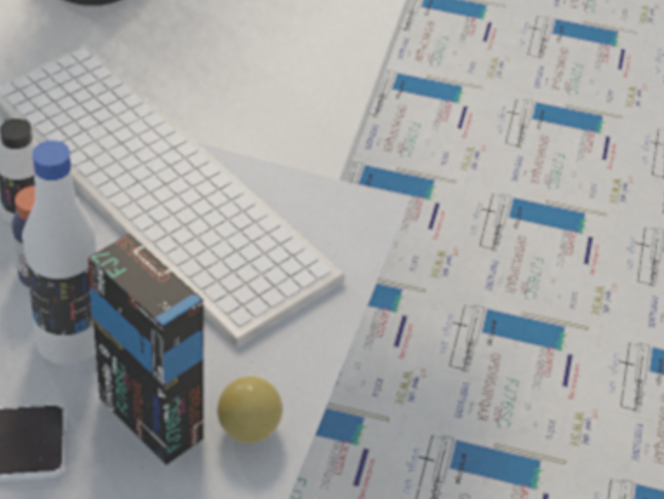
Query: How far off is the ball at 249,409 from whoever took this picture, in meters? A rough figure will do. Return JSON.
Result: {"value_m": 1.2}
Query: Camera-to-bottle at 14,162 range, in meters? A rough figure will do. Return JSON.
Result: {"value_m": 1.4}
Query: Is the camera closer to the spot at 160,181 than to the box at 148,346? Return JSON.
Result: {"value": false}
Query: delta depth the spot at 656,317 vs the spot at 119,352, in meters? A rough figure will do. Return JSON.
Result: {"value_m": 1.1}
